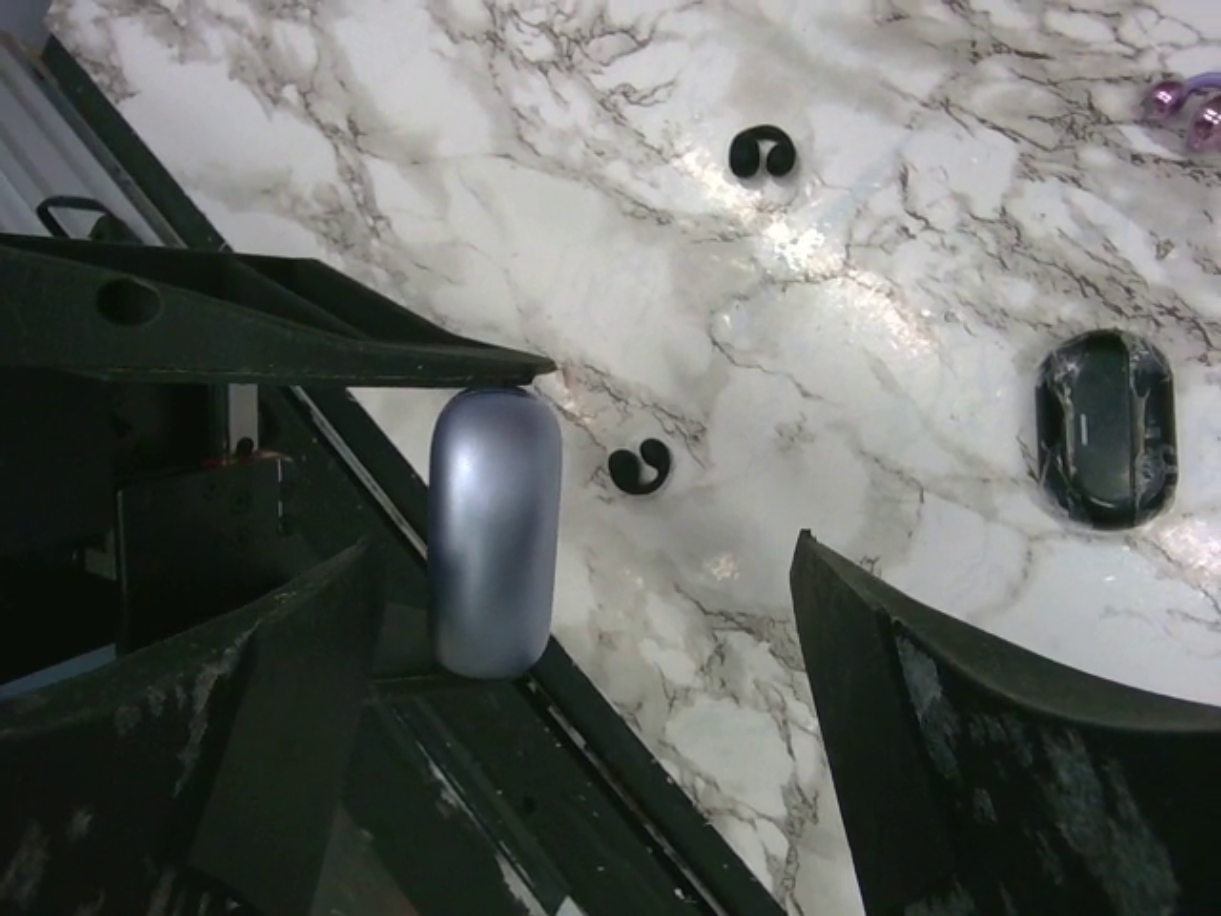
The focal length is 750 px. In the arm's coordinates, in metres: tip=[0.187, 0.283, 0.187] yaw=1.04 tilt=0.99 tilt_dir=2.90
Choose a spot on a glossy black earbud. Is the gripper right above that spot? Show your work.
Glossy black earbud: pixel (745, 151)
Where the gripper would land: (765, 531)
Offset right in the image ≈ -0.002 m
Offset up in the image ≈ 0.153 m
Image right, in the arm's axes = (cos(yaw), sin(yaw)) = (cos(1.04), sin(1.04)) = (0.506, 0.862)
Image up, in the arm's axes = (-sin(yaw), cos(yaw)) = (-0.862, 0.506)
Move = offset right · image right + offset up · image up = -0.002 · (0.506, 0.862) + 0.153 · (-0.862, 0.506) = (-0.133, 0.076) m
Target = tip + move = (0.187, 0.283) + (-0.133, 0.076) = (0.054, 0.359) m
Distance to move = √((-0.133)² + 0.076²) = 0.153 m
Lined up (within 0.02 m)? 0.153 ≥ 0.02, so no
